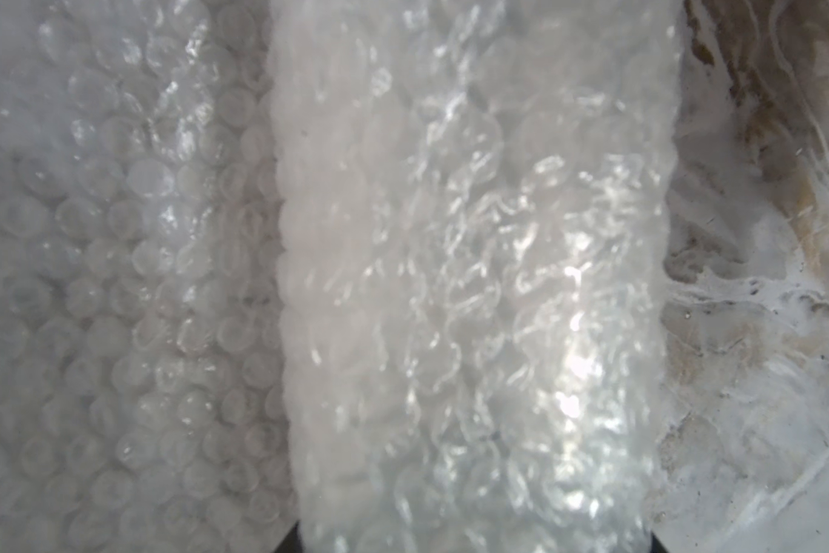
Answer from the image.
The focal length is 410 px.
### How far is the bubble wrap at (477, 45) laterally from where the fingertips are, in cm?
0.2 right

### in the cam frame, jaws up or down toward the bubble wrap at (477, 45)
up

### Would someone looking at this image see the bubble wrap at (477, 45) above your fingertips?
yes

